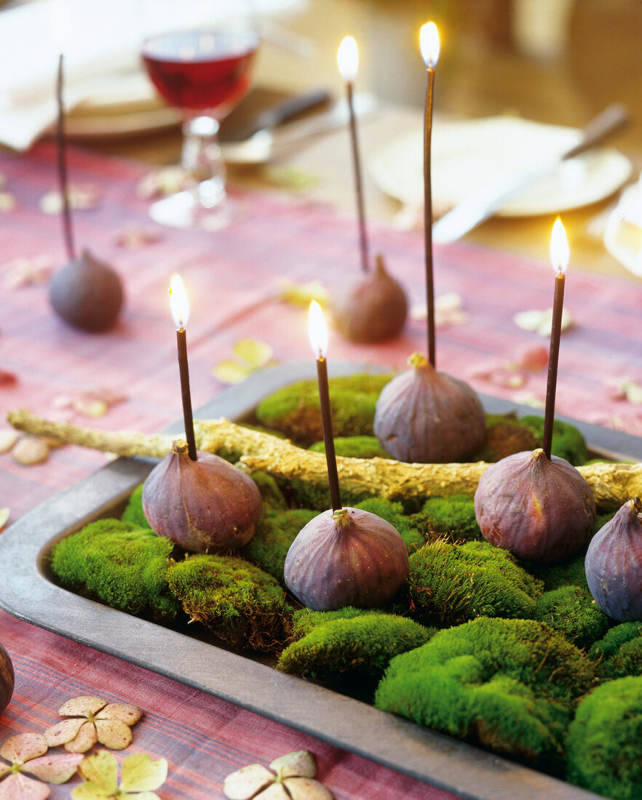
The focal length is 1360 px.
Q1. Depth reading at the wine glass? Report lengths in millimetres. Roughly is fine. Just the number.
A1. 1002

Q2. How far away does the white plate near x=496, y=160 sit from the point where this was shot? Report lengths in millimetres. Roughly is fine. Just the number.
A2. 1034

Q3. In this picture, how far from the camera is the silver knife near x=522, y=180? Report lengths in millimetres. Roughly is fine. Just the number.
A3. 967

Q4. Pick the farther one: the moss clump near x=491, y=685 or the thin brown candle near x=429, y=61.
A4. thin brown candle

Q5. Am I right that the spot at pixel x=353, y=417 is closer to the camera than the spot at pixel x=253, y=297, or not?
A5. Yes

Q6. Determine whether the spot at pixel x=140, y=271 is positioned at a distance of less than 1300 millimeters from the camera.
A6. Yes

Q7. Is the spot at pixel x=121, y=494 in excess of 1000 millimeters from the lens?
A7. No

